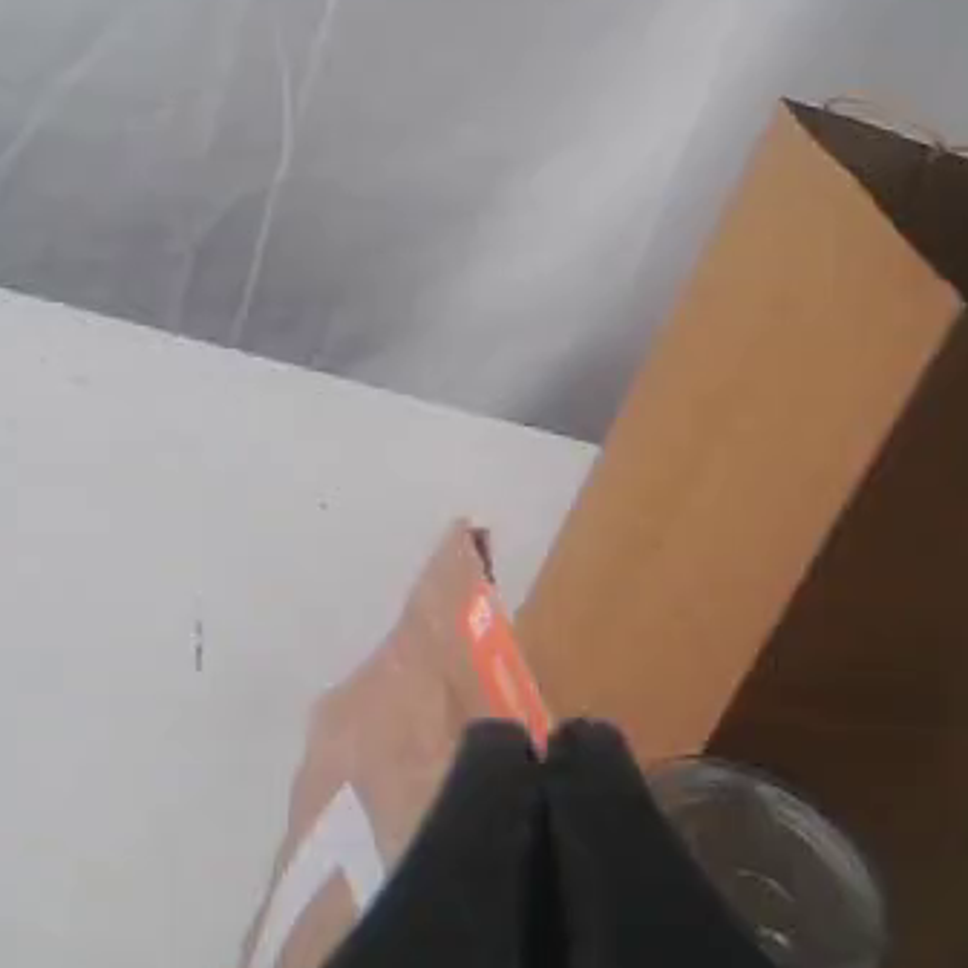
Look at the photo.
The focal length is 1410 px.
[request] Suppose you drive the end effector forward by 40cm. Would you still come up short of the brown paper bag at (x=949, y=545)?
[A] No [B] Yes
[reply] [A]
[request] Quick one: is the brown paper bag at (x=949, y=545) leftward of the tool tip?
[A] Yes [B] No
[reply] [B]
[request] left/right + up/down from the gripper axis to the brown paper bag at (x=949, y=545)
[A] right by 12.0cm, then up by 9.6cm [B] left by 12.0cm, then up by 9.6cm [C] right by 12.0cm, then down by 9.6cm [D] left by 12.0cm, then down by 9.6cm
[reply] [C]
